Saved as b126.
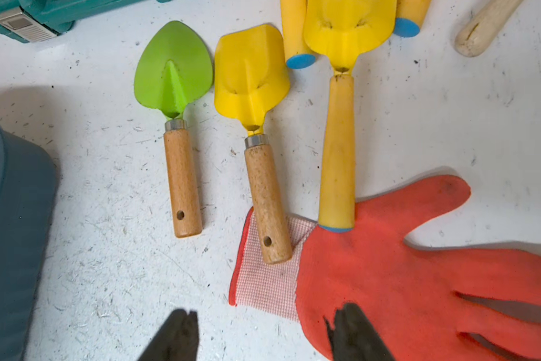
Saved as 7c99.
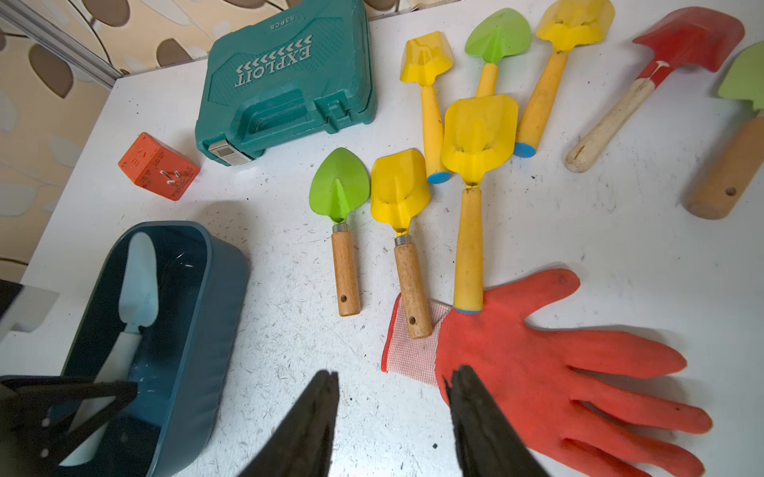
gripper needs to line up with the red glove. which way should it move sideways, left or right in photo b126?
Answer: Right.
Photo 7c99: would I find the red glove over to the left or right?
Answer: Right.
